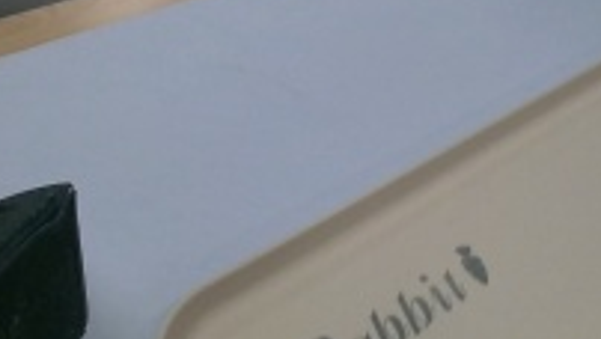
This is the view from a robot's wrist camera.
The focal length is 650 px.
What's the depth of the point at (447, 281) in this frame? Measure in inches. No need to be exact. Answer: 10 inches
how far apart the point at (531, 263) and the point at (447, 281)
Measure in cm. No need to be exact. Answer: 4 centimeters
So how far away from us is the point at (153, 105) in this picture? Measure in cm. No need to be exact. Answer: 34 centimeters
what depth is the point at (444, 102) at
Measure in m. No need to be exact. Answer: 0.34 meters
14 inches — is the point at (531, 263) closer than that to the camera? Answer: yes
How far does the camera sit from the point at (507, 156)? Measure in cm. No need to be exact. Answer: 30 centimeters
